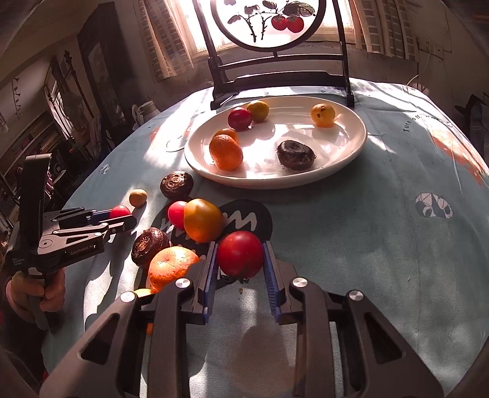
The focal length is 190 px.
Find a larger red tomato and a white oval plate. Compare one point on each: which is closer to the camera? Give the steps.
Larger red tomato: at (240, 258), depth: about 10.5 cm
White oval plate: at (345, 159), depth: about 15.5 cm
Compare the depths: 10.5 < 15.5
Answer: larger red tomato
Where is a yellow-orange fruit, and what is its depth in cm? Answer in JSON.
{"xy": [202, 220], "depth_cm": 15.9}
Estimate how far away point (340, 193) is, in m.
0.174
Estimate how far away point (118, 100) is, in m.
1.197
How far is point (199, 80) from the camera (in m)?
1.087
